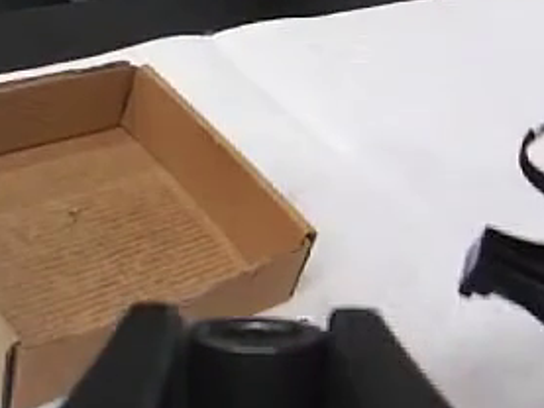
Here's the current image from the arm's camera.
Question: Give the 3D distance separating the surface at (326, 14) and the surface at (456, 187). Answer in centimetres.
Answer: 20.8

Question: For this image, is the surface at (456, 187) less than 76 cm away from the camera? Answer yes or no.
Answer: yes

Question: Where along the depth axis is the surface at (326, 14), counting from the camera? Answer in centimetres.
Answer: 71.6

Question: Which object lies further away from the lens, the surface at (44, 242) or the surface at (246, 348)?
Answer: surface at (44, 242)

